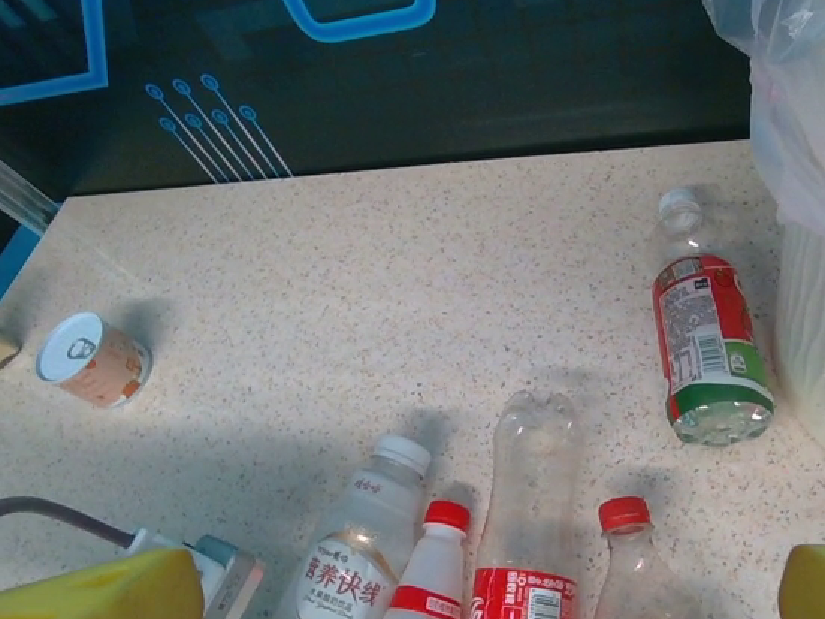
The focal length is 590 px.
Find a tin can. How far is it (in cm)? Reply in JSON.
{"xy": [93, 359], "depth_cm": 52.9}
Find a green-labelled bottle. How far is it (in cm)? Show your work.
Location: (703, 347)
Edges: (658, 328), (746, 305)
Size in pixels = √((746 - 658)² + (328 - 305)²) = 91 px
Actual size ≈ 5.7 cm
Distance from the camera = focal length · actual size / size in pixels = 590 · 5.7 / 91 = 37.0 cm
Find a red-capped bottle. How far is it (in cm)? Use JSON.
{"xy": [643, 594], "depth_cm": 32.3}
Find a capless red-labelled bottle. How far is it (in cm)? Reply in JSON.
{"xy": [526, 565], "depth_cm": 33.8}
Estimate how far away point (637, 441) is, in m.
0.41
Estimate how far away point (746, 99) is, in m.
0.49
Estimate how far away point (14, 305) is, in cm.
70.7
